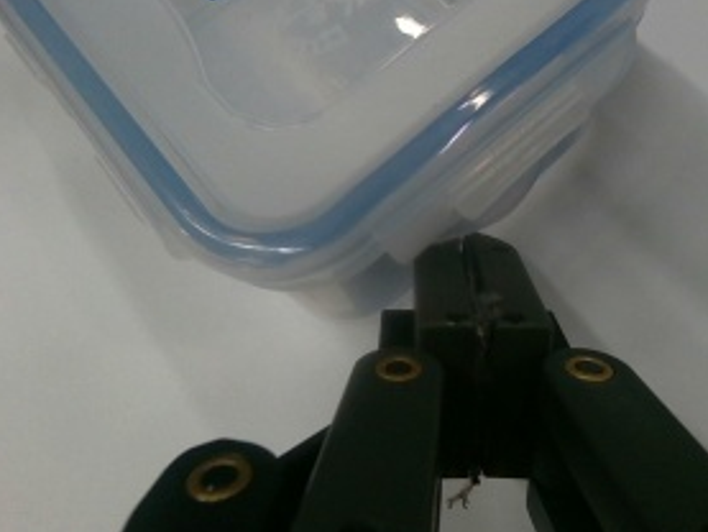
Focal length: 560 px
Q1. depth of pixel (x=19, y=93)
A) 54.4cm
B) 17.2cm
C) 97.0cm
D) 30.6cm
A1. B) 17.2cm

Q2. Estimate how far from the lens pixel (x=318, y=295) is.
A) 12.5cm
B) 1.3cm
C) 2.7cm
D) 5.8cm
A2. A) 12.5cm

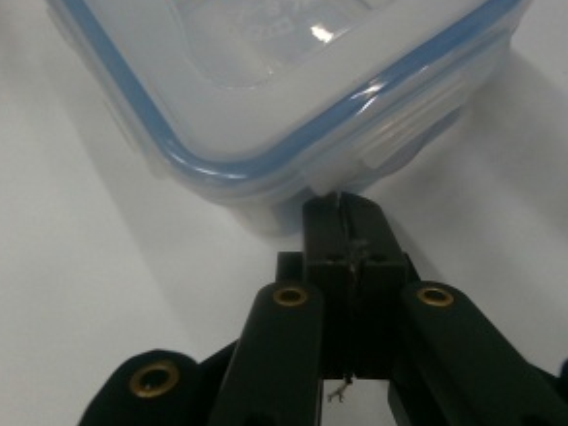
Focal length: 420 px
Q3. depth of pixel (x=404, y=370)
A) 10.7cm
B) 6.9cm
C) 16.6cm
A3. B) 6.9cm

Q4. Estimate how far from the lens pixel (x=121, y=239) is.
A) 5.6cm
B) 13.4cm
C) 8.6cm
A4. B) 13.4cm

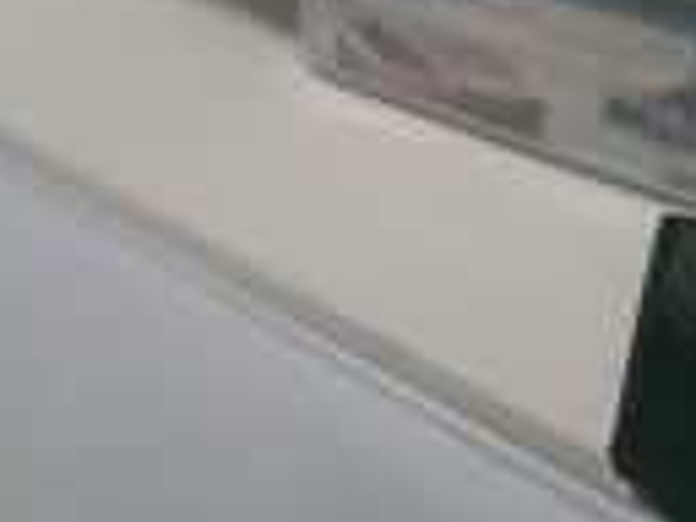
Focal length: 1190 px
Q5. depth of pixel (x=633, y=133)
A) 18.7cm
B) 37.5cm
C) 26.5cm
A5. C) 26.5cm

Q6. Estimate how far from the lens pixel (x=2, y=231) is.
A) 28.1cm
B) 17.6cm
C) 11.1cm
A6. A) 28.1cm

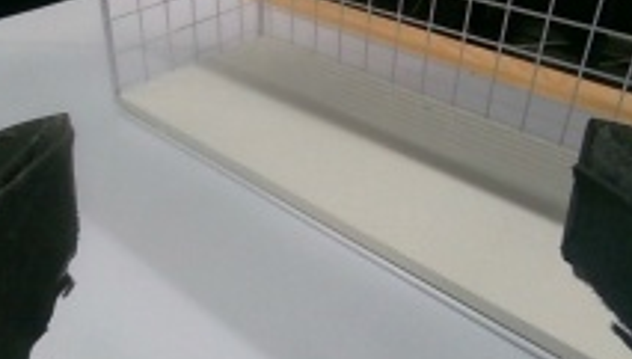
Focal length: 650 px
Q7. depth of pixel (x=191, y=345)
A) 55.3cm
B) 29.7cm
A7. B) 29.7cm

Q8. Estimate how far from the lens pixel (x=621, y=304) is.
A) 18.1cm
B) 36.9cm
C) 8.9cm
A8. C) 8.9cm

